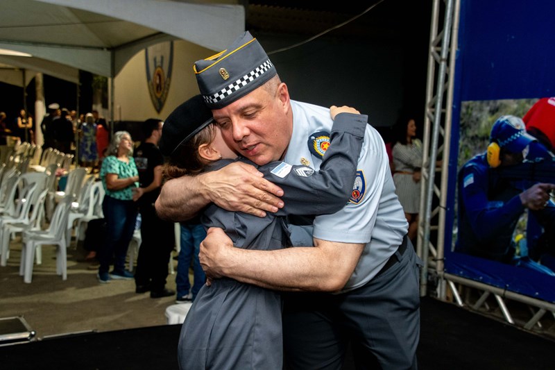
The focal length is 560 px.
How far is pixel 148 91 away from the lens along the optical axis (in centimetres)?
1055

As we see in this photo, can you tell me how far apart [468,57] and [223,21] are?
81.5 inches

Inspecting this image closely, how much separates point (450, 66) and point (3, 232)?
484cm

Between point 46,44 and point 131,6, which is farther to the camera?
point 46,44

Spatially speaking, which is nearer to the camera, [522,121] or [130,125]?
[522,121]

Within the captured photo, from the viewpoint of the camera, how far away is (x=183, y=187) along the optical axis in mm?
1483

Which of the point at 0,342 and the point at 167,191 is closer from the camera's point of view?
the point at 167,191

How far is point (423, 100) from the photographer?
726 centimetres

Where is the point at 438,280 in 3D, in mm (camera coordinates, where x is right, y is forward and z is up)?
(1229, 4301, -728)

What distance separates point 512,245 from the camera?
3732mm

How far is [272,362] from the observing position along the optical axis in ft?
4.34

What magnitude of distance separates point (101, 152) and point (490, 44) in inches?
345

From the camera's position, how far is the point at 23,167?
880cm

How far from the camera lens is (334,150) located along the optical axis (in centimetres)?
135

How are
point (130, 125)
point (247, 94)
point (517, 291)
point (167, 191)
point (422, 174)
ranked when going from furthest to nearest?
point (130, 125) → point (422, 174) → point (517, 291) → point (167, 191) → point (247, 94)

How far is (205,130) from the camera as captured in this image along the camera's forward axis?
142 cm

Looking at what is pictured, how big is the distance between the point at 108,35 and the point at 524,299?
229 inches

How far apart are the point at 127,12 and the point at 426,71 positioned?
390 cm

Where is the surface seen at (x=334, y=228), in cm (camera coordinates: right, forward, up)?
(14, 134, -10)

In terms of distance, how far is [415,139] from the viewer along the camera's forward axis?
5762 millimetres

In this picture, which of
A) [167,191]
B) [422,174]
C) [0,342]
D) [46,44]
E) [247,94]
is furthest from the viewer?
[46,44]

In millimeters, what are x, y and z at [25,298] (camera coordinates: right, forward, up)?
(-2214, 4934, -993)

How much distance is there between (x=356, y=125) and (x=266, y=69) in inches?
10.5
